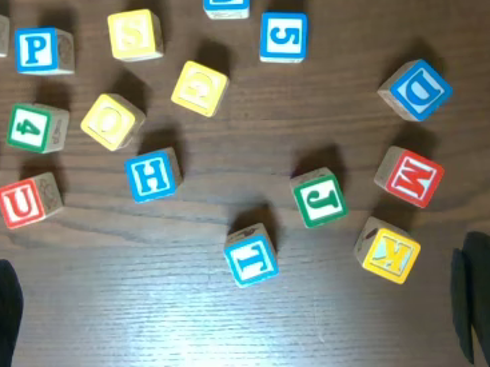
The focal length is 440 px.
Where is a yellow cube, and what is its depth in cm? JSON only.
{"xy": [203, 84], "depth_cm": 29.3}
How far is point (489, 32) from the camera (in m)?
0.306
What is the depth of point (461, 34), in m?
0.307
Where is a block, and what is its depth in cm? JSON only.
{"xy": [417, 91], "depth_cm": 28.2}
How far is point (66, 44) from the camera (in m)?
0.315
